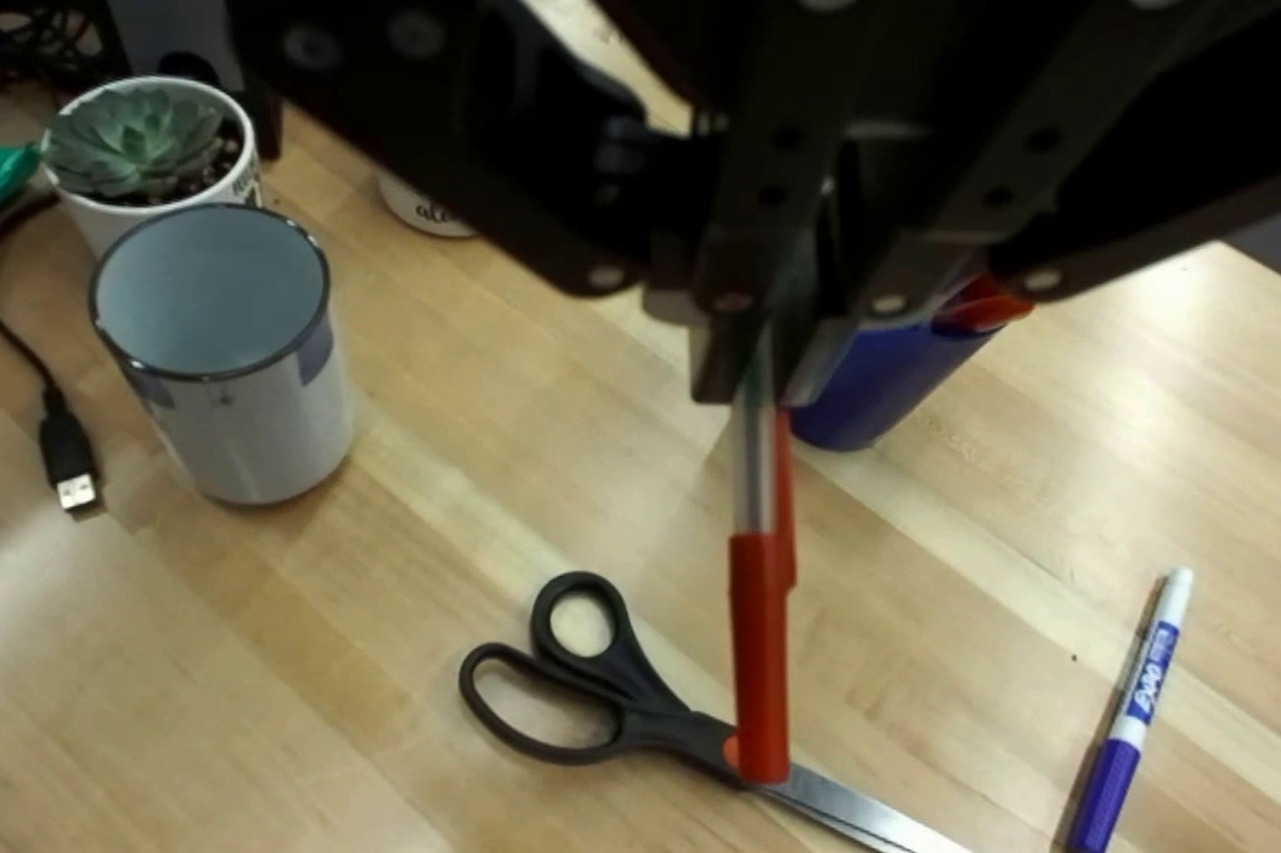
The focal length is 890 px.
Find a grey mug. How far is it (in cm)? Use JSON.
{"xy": [261, 411], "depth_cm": 31.4}
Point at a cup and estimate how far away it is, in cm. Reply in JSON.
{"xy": [863, 395], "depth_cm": 37.8}
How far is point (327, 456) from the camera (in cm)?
36.5
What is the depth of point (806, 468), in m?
0.42
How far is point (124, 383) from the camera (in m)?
0.41
